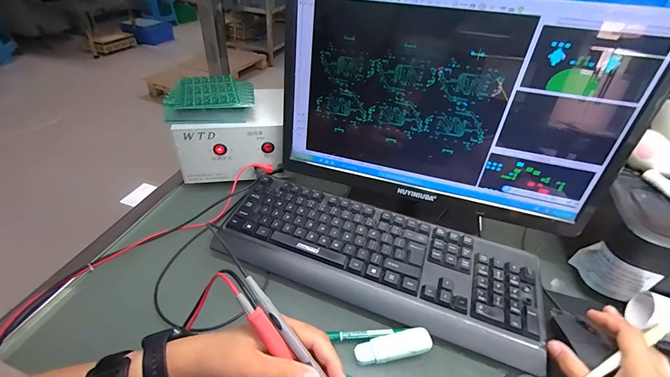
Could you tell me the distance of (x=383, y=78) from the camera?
42.5 centimetres

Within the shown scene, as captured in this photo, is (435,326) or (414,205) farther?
(414,205)

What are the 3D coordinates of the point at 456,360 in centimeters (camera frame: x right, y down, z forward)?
(14.0, 19.9, 37.8)

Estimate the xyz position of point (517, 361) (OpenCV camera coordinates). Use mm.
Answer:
(203, 193, 367)

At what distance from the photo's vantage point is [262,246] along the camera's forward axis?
1.482ft

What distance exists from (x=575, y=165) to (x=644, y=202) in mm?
113

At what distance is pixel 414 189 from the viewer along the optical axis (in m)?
0.488

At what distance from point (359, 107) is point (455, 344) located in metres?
0.324

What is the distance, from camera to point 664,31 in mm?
331

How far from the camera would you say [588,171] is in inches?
16.24

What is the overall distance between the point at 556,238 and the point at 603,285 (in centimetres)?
10.3

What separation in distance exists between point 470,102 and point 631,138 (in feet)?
0.589

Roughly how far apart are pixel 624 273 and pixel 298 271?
0.413m

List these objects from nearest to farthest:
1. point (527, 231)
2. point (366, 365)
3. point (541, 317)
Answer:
point (366, 365) → point (541, 317) → point (527, 231)

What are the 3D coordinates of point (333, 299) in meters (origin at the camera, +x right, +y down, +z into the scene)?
(-0.003, 0.147, 0.423)

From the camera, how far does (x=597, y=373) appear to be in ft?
1.090

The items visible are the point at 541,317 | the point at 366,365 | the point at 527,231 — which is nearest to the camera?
the point at 366,365

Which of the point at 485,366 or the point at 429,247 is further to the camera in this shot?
the point at 429,247

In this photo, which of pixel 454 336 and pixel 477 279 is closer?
pixel 454 336

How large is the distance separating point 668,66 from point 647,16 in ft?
0.191

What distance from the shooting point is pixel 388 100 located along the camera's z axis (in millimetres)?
439

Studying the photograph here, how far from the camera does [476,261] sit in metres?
0.443

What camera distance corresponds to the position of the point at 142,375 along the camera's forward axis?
264 millimetres
